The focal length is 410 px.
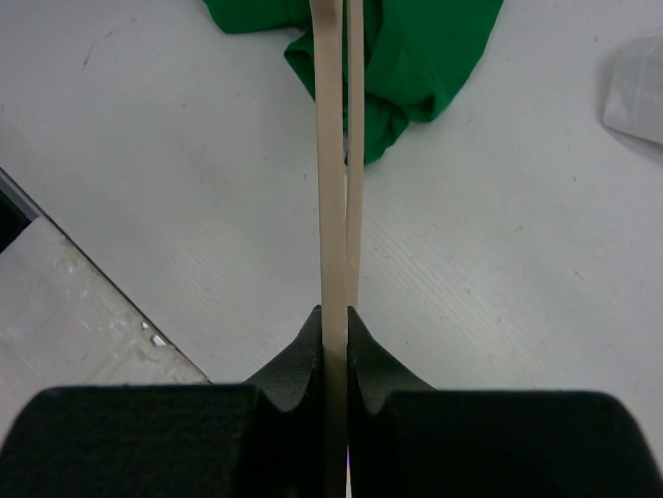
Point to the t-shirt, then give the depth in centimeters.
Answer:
[424, 52], 30.4 centimeters

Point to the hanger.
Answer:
[335, 187]

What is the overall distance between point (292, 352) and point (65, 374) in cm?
31.3

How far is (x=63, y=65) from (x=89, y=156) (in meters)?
0.09

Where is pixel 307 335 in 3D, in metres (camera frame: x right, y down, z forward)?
(-0.009, 0.022, 0.113)

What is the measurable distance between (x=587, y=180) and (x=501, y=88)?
0.354 feet

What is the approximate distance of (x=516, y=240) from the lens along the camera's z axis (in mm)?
341

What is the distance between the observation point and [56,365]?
324mm

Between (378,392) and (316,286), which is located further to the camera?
(316,286)

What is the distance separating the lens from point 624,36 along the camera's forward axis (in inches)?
14.06

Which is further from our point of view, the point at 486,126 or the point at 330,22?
the point at 486,126

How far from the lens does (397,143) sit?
1.141ft

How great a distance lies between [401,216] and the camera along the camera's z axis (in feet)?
1.12

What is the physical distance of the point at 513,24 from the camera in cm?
35.8

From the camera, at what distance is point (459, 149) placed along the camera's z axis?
34.8cm

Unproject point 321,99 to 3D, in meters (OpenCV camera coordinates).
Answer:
(-0.005, -0.044, 0.114)

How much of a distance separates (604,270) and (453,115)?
0.18 m

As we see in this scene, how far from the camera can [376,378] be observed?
0.08m
